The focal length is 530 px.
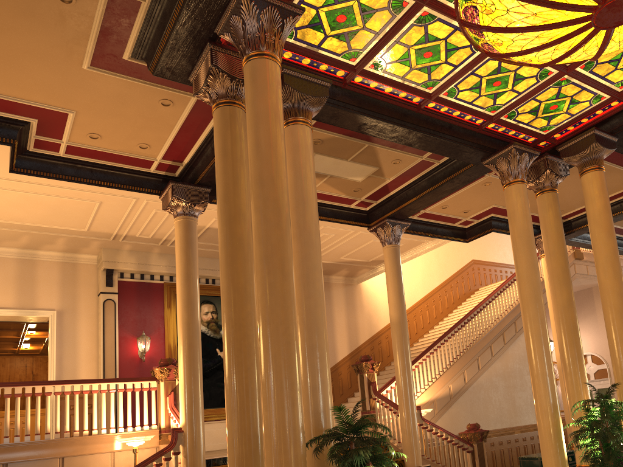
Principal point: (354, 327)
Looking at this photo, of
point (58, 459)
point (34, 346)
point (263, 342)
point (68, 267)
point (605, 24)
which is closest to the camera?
point (263, 342)

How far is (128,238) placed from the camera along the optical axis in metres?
11.6

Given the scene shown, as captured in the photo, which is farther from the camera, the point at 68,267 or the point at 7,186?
the point at 68,267

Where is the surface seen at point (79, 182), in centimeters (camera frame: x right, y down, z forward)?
(-421, -222, 807)

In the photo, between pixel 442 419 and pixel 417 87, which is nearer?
pixel 417 87

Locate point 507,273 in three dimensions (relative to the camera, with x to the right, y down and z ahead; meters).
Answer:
(6.13, -2.14, 21.07)

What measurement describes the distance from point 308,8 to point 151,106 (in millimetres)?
2585

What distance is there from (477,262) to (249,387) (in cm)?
1640

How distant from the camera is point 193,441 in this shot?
25.7 ft

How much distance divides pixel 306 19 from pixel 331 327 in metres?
10.7

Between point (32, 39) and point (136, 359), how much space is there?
7905 millimetres

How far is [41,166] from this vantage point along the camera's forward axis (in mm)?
7771

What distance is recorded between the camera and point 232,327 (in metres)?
5.17

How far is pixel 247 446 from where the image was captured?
4982 millimetres

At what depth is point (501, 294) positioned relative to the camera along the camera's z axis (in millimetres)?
14641

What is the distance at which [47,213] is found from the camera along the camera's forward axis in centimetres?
997

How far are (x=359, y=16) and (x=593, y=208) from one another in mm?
4589

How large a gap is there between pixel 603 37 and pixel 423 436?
7.85 metres

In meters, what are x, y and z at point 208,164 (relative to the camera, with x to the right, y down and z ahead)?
(-2.22, -2.48, 8.03)

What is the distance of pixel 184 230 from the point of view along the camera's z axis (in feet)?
27.6

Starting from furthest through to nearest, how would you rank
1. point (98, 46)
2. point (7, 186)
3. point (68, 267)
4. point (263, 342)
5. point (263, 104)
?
1. point (68, 267)
2. point (7, 186)
3. point (98, 46)
4. point (263, 104)
5. point (263, 342)

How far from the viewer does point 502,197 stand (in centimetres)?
1105
